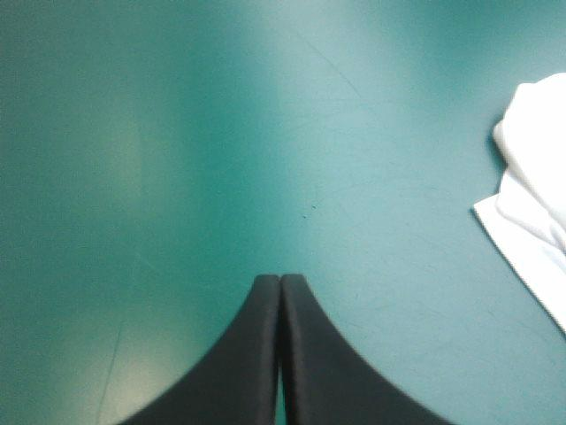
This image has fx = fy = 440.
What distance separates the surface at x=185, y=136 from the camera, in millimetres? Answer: ~467 millimetres.
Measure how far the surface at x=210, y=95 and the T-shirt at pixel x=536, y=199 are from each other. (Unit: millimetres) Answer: ~339 millimetres.
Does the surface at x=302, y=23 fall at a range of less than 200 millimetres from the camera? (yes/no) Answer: No.
